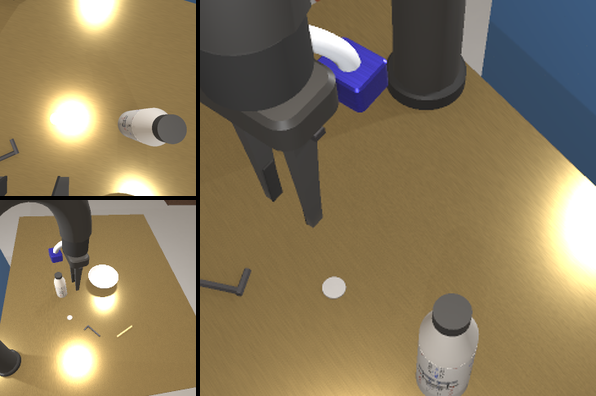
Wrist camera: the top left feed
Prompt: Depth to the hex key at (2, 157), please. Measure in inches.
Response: Its depth is about 11.0 inches.

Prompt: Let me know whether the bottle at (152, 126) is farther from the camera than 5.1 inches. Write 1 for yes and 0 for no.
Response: 1

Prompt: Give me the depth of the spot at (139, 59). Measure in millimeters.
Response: The depth is 334 millimeters.

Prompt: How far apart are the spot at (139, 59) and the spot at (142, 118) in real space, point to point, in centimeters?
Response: Approximately 15.1 centimeters.

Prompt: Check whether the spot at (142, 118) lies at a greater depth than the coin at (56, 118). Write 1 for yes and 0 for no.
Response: 0

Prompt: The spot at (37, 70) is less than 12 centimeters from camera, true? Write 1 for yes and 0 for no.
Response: 0

